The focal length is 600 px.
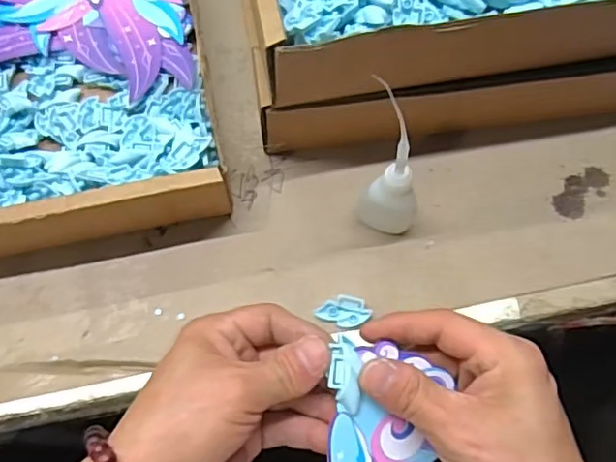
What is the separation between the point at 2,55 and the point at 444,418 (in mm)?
378

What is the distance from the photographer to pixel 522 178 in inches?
16.23

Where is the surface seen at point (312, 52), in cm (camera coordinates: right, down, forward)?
(0.2, -9.4, 31.6)

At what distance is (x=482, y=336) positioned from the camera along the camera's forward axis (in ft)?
0.93

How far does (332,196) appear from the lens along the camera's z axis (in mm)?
404

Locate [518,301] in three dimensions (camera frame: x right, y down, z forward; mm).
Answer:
(130, 44, 378)

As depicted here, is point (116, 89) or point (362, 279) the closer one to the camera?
point (362, 279)

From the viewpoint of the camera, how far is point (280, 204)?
400mm

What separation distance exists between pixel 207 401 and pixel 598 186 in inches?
11.81

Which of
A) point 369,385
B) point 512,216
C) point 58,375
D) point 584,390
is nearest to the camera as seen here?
point 369,385

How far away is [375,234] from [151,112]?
0.17m

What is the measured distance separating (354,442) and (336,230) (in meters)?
0.14

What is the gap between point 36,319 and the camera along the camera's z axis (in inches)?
14.38

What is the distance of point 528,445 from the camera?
260 millimetres

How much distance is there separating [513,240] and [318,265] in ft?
0.42

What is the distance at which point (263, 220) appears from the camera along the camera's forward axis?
1.295ft

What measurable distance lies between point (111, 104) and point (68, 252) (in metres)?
0.11

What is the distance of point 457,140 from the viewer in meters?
0.43

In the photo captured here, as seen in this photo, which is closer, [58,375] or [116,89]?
[58,375]

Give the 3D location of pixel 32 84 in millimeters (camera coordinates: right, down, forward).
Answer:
(-197, -104, 414)

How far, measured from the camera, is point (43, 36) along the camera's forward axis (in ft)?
1.38

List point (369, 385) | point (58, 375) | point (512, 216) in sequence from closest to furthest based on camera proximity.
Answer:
point (369, 385) < point (58, 375) < point (512, 216)
